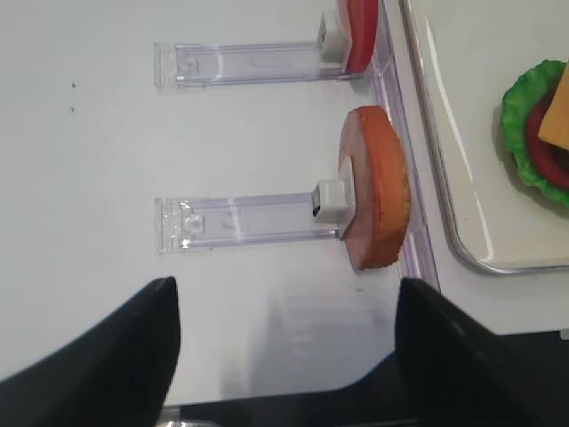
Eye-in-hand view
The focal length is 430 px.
- Determine the displacement, expressed in the gripper frame, that brings the fingertips to the cheese.
- Right: 17.3 cm, up: 0.5 cm and forward: 17.3 cm
